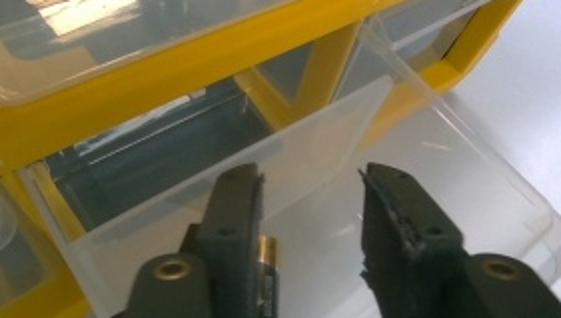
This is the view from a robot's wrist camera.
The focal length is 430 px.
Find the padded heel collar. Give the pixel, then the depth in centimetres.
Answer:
not in view
